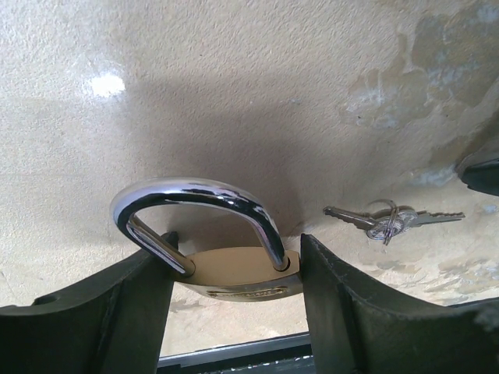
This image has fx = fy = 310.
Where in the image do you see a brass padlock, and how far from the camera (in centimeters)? (242, 279), 12 centimeters
